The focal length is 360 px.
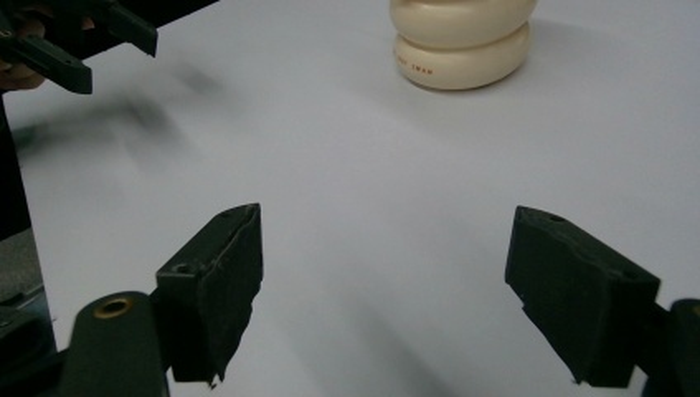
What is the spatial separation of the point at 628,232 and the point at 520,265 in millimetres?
111

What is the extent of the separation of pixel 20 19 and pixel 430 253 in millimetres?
338

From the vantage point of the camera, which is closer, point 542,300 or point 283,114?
point 542,300

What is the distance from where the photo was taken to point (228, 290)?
3.00 inches

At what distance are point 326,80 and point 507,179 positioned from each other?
0.182m

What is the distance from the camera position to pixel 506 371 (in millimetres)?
138

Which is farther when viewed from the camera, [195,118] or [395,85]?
[195,118]

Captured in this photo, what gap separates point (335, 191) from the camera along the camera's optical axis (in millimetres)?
221

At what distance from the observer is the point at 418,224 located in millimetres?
192

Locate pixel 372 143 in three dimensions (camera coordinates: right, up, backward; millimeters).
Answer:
(16, 38, -244)

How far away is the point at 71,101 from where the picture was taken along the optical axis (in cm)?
40.0

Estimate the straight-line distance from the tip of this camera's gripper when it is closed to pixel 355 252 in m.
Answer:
0.079

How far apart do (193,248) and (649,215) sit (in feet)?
0.648

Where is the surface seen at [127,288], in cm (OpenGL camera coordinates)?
(-12.6, -5.1, -20.4)

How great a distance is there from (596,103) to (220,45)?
38.1 cm

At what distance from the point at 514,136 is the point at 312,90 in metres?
0.167

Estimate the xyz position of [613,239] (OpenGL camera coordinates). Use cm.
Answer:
(12.2, -1.8, -16.4)

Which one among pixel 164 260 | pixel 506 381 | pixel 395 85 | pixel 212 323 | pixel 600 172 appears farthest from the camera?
pixel 395 85

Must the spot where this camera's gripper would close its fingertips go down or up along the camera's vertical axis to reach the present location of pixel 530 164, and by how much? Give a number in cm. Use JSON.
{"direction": "up", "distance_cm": 2.8}

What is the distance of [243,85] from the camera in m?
0.339

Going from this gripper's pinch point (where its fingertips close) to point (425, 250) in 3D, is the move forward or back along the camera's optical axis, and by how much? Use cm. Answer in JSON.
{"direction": "forward", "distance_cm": 6.8}

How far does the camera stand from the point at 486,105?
24.6 centimetres

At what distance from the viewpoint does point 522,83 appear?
0.253m

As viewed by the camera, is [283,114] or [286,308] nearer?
[286,308]

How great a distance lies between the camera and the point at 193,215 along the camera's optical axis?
0.765ft

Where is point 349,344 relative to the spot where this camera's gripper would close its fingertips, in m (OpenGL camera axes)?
(-0.009, -0.055, -0.045)

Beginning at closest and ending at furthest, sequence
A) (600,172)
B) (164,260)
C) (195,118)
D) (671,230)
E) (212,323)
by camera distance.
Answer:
(212,323) → (671,230) → (600,172) → (164,260) → (195,118)
